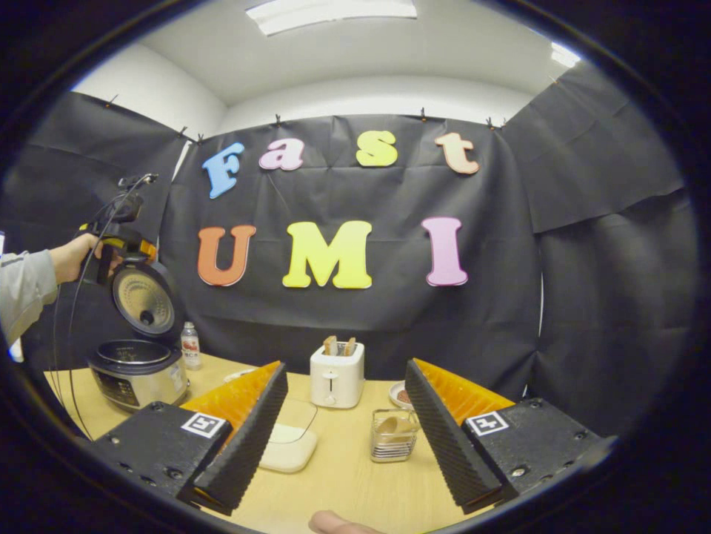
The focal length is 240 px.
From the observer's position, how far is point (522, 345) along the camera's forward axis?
2.514 feet

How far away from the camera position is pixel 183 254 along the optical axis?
0.953m

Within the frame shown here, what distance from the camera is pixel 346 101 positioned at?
1309 millimetres

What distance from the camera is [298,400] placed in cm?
55.7

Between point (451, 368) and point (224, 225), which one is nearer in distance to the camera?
point (451, 368)

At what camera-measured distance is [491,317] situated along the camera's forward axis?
2.681 feet

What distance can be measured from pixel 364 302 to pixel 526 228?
0.804 metres

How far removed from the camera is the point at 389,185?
985 mm

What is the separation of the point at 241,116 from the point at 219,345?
2.027m

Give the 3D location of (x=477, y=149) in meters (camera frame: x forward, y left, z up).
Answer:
(0.963, -0.631, 0.680)

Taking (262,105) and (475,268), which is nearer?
(475,268)

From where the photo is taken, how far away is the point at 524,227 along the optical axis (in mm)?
842

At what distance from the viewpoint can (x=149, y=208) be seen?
2.797ft

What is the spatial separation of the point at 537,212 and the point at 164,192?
185.8 cm

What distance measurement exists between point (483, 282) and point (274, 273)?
0.846 m

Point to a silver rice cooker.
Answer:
(138, 374)

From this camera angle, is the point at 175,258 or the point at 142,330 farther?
the point at 175,258

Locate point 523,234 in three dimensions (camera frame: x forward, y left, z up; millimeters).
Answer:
(840, -731, 162)
